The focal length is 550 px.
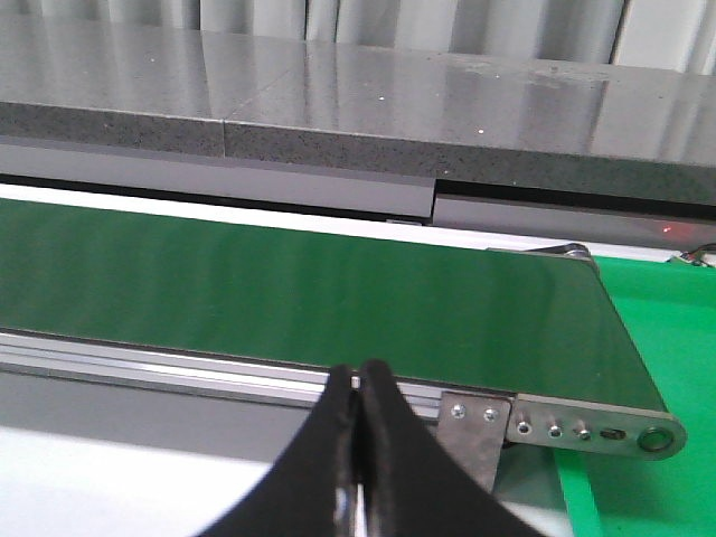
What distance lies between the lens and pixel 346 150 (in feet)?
1.813

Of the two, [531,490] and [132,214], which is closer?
[531,490]

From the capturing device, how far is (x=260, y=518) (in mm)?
64

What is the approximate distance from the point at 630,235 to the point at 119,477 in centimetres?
52.6

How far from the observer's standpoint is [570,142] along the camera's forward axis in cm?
56.5

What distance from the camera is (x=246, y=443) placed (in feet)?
1.055

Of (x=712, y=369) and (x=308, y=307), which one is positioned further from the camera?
(x=712, y=369)

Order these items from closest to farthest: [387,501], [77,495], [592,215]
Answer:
[387,501], [77,495], [592,215]

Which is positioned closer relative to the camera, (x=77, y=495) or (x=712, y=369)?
(x=77, y=495)

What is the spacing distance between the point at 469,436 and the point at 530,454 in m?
0.070

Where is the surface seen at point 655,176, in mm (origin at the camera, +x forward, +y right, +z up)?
(532, 288, 76)

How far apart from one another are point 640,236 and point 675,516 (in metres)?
0.358

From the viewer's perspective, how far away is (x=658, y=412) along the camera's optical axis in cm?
26.2

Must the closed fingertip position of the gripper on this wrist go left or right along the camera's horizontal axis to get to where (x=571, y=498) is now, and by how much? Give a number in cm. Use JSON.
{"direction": "right", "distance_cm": 10.1}

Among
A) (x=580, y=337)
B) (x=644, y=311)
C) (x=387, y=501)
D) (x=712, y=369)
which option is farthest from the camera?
(x=644, y=311)

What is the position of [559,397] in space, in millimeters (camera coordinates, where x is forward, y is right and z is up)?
(268, 99, -69)

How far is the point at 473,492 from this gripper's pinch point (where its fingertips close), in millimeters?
49

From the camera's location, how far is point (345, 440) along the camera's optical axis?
83 mm

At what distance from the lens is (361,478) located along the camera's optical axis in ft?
0.307

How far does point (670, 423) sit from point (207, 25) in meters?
1.110

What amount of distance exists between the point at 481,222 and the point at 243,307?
35.1 centimetres

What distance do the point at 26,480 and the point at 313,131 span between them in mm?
376

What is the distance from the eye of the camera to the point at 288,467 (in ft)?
0.249

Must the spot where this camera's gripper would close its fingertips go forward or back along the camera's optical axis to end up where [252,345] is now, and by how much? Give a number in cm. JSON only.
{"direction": "forward", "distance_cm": 17.3}

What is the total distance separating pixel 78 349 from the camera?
28.7 cm

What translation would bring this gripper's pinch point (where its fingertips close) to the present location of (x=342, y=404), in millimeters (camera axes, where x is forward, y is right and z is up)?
(-24, -5, 7)

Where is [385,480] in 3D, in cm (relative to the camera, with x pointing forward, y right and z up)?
(7.3, 0.4, -3.0)
